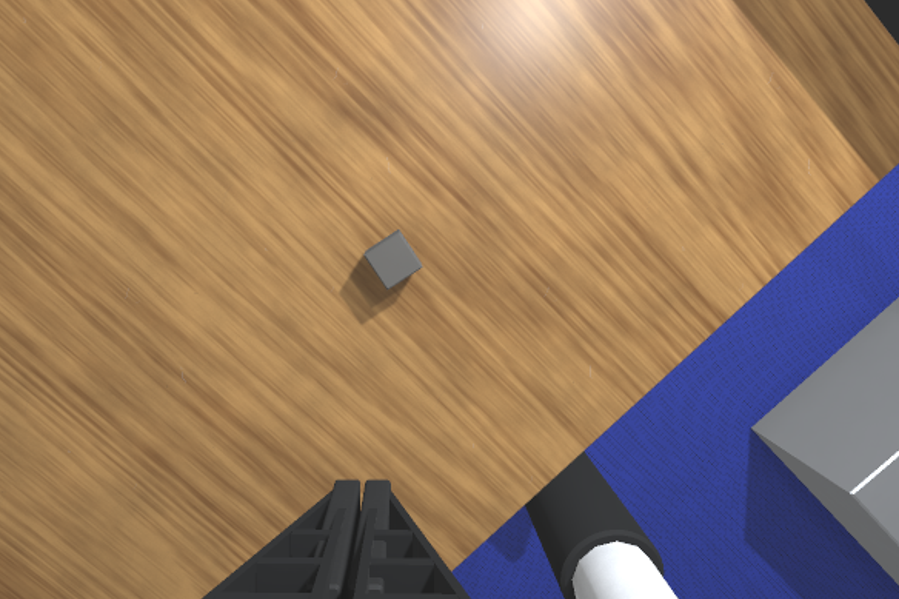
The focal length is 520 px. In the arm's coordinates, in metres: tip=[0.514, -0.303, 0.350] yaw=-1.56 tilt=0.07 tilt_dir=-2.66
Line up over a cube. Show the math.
Cube: pixel (393, 259)
Going straight down, the gripper lands at: (383, 280)
Gap right in the picture: about 0.008 m
Gap up in the picture: about 0.021 m
Picture right, in the arm's axes = (cos(yaw), sin(yaw)) = (cos(-1.56), sin(-1.56)) = (0.011, -1.000)
Picture up, in the arm's axes = (-sin(yaw), cos(yaw)) = (1.000, 0.011)
Move = gap right * picture right + gap up * picture up = 0.008 * (0.011, -1.000) + 0.021 * (1.000, 0.011) = (0.021, -0.008) m
Goal = tip + move = (0.514, -0.303) + (0.021, -0.008) = (0.535, -0.311) m
Distance to move = sqrt(0.021^2 + (-0.008)^2) = 0.022 m
Lined up already (within 0.02 m)? 0.022 >= 0.02, so no
